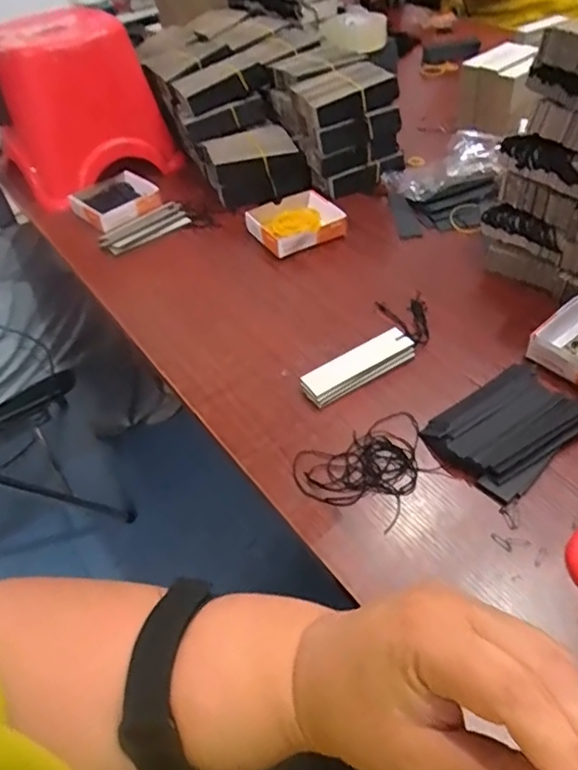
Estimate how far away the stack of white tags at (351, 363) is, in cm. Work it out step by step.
Opposite edges: (305, 395), (410, 338)
True size ≈ 12.8 cm
Apparent size = √((410 − 305)² + (395 − 338)²) = 119 px
Focal length ≈ 590 px
Depth = focal length × true size ÷ apparent size = 590 × 12.8 ÷ 119 = 63.5 cm
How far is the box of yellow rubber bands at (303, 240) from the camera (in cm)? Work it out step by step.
Opposite edges: (254, 238), (340, 208)
True size ≈ 12.9 cm
Apparent size = √((340 − 254)² + (238 − 208)²) = 91 px
Depth = focal length × true size ÷ apparent size = 590 × 12.9 ÷ 91 = 83.6 cm
